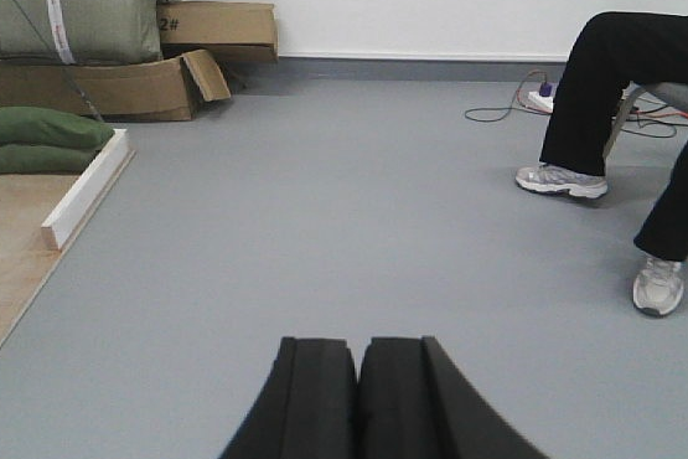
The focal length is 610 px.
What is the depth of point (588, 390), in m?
1.310
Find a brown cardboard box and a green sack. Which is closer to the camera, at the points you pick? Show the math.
Brown cardboard box: at (238, 31), depth ≈ 257.6 cm
Green sack: at (1, 124), depth ≈ 199.0 cm
Compare the depths: 199.0 < 257.6
Closer to the camera: green sack
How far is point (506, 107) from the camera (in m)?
2.720
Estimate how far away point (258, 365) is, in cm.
134.6
